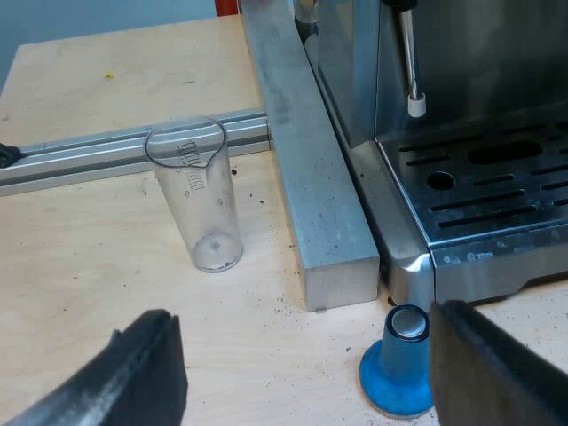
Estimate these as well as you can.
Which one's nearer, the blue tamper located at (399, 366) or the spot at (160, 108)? The blue tamper located at (399, 366)
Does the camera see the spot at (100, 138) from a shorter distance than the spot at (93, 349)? No
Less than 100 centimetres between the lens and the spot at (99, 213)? Yes
